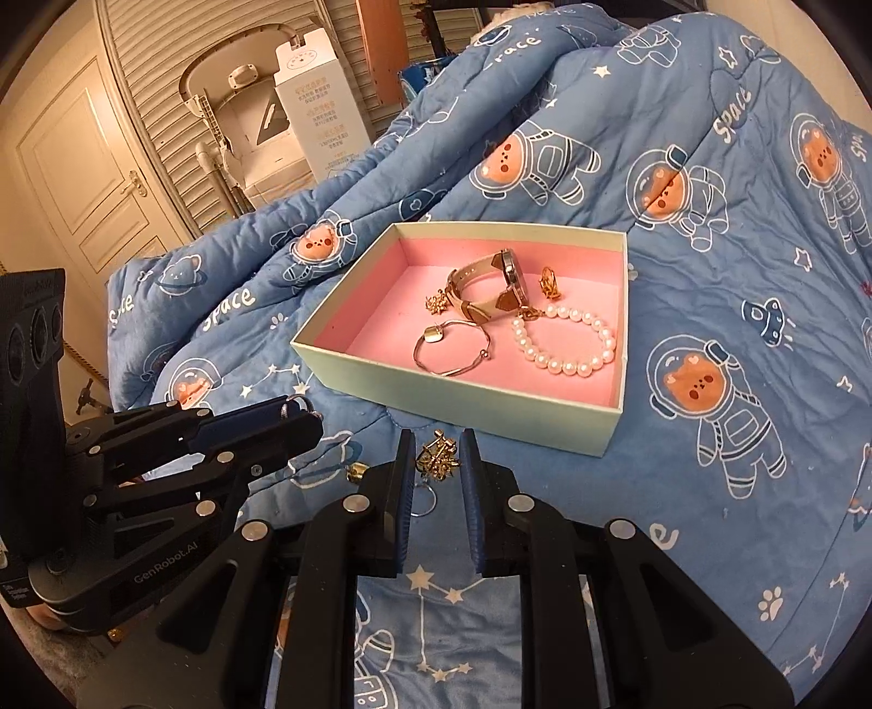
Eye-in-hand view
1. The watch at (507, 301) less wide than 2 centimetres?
no
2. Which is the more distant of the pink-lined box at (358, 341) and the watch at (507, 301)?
pink-lined box
